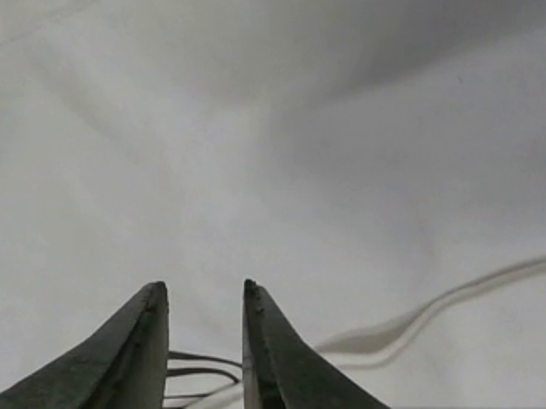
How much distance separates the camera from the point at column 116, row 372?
The z-distance from the camera to the point at column 116, row 372 is 9.4 cm.

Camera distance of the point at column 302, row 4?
The range from the camera to the point at column 302, row 4 is 16.9 cm.

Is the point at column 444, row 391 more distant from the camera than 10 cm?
yes

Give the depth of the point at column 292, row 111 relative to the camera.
The point at column 292, row 111 sits 18.5 cm from the camera.

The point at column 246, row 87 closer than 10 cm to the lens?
no

